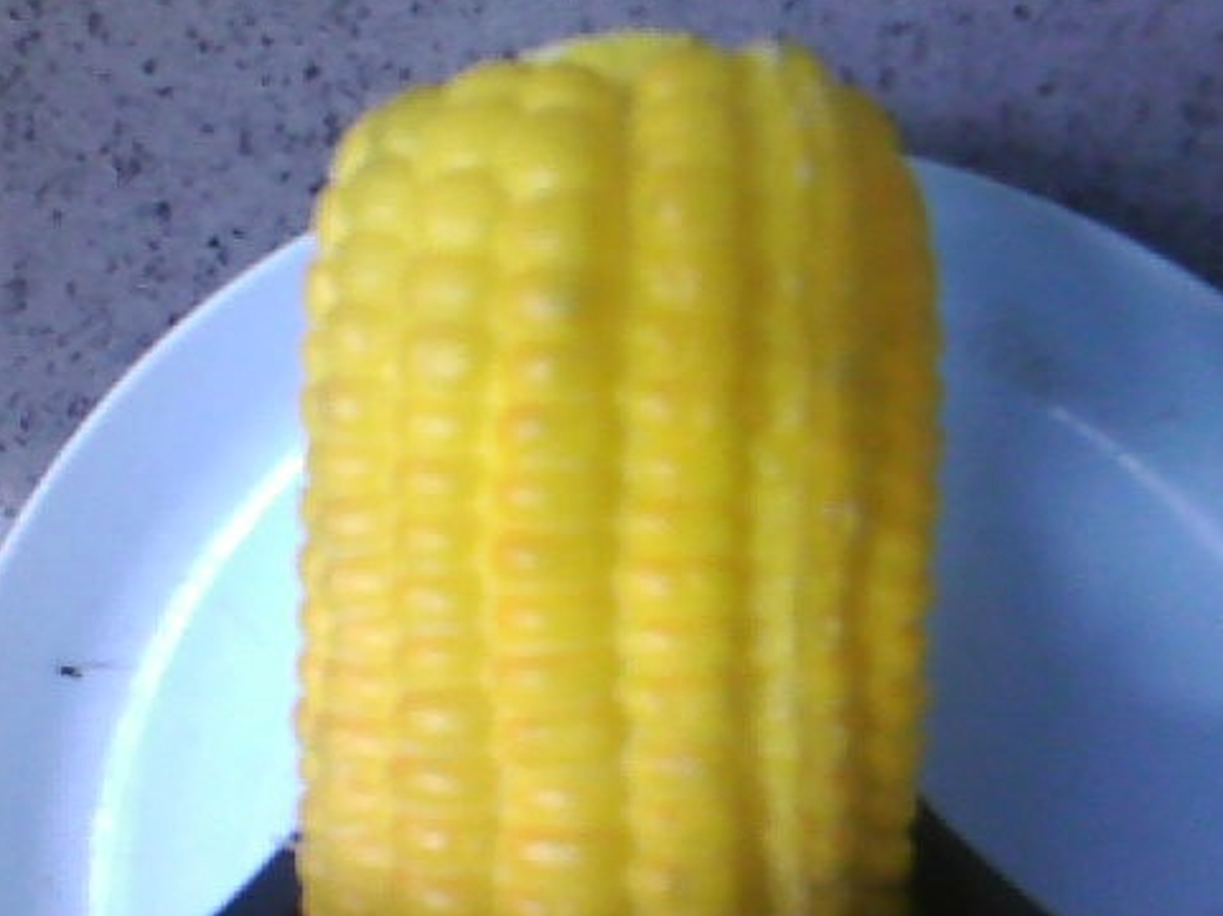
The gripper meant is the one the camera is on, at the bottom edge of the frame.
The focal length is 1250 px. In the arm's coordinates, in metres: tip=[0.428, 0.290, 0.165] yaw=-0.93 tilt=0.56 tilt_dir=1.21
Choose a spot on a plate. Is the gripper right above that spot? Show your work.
Plate: at (1173, 624)
Where the gripper would land: (624, 889)
Error right in the picture ≈ 0.051 m
Error up in the picture ≈ 0.023 m
Picture right, in the arm's axes = (cos(yaw), sin(yaw)) = (cos(-0.93), sin(-0.93)) = (0.598, -0.802)
Picture up, in the arm's axes = (-sin(yaw), cos(yaw)) = (0.802, 0.598)
Move = error right · picture right + error up · picture up = 0.051 · (0.598, -0.802) + 0.023 · (0.802, 0.598) = (0.049, -0.027) m
Goal = tip + move = (0.428, 0.290) + (0.049, -0.027) = (0.477, 0.263) m
Distance to move = √(0.049² + (-0.027)²) = 0.056 m
Lined up (within 0.02 m)? 0.056 ≥ 0.02, so no
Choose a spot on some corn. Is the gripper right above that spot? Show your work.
Corn: at (626, 339)
Where the gripper would land: (624, 889)
Error right in the picture ≈ 0.012 m
Error up in the picture ≈ 0.042 m
Picture right, in the arm's axes = (cos(yaw), sin(yaw)) = (cos(-0.93), sin(-0.93)) = (0.598, -0.802)
Picture up, in the arm's axes = (-sin(yaw), cos(yaw)) = (0.802, 0.598)
Move = error right · picture right + error up · picture up = 0.012 · (0.598, -0.802) + 0.042 · (0.802, 0.598) = (0.041, 0.015) m
Goal = tip + move = (0.428, 0.290) + (0.041, 0.015) = (0.469, 0.305) m
Distance to move = √(0.041² + 0.015²) = 0.044 m
Lined up (within 0.02 m)? 0.044 ≥ 0.02, so no
